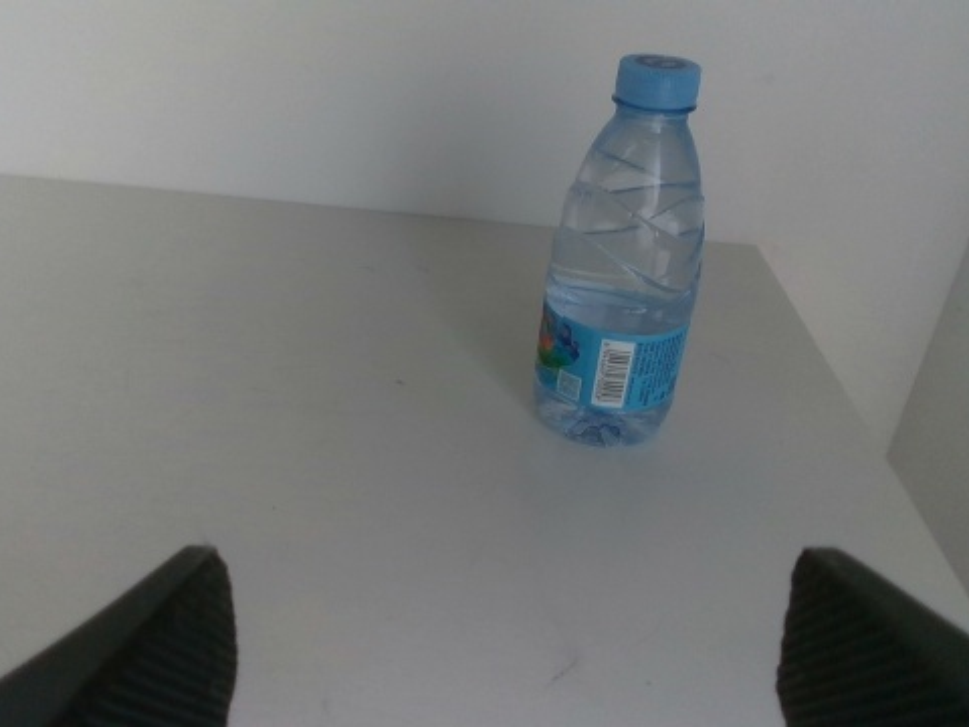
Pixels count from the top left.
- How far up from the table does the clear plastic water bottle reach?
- 16.6 centimetres
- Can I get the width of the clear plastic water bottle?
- 6.2 centimetres
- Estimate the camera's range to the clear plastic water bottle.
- 37.8 centimetres
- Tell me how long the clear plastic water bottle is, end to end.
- 16.8 centimetres
